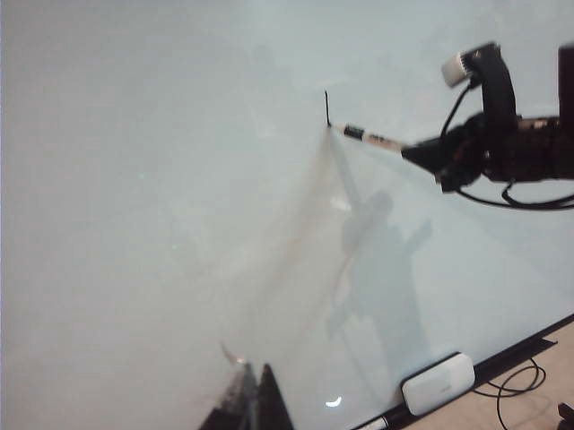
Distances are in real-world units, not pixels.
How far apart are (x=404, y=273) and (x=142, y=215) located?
397 mm

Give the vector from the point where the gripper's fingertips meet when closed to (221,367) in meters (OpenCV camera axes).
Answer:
(-0.095, 0.178, 0.487)

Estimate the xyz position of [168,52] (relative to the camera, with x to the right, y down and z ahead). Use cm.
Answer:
(-14.7, -19.0, 47.4)

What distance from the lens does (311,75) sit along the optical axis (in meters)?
0.53

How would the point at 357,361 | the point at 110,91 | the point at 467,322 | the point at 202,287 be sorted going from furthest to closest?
the point at 467,322
the point at 357,361
the point at 202,287
the point at 110,91

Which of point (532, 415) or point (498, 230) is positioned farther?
point (532, 415)

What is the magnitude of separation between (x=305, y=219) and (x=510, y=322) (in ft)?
1.45

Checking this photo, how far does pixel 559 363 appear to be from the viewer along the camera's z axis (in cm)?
151.7

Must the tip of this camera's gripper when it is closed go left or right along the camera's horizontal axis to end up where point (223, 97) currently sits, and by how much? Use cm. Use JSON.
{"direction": "left", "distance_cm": 7.8}

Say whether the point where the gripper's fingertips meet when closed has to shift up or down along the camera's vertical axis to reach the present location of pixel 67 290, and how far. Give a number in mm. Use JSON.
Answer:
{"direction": "down", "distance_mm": 53}

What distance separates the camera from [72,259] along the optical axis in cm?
49.2

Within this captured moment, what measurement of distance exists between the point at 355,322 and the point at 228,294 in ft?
0.68

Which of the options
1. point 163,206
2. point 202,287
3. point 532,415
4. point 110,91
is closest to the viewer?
point 110,91

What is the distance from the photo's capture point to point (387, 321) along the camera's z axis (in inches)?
25.55

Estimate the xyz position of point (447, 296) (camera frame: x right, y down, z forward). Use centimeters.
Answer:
(25.1, 13.4, 67.4)

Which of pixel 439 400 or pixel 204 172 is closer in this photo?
pixel 204 172

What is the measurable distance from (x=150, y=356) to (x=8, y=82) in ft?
1.20

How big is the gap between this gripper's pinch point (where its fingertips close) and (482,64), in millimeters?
384

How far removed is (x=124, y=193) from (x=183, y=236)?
8.8 cm

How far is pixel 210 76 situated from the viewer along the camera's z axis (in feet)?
1.62

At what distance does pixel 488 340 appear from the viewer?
72.1 cm

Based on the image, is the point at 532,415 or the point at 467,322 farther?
the point at 532,415

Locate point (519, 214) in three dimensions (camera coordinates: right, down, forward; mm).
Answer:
(375, -3, 682)

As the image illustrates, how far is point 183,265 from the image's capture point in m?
0.53

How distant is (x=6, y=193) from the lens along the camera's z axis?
1.498ft

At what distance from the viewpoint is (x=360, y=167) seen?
57.7cm

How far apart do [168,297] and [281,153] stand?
0.24 metres
